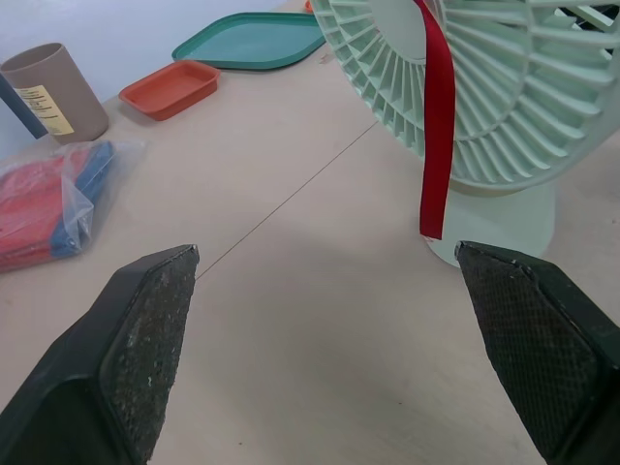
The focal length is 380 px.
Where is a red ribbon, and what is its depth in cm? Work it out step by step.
Location: (440, 89)
Opposite edges: (424, 119), (454, 118)
Span in pixels = √((454 − 424)² + (119 − 118)²) = 30 px
True span ≈ 1.1 cm
Depth = focal length × true span / span in pixels = 380 × 1.1 / 30 = 13.9 cm
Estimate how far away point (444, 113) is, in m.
0.14
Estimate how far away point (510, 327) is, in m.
0.08
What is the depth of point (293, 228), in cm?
29.0
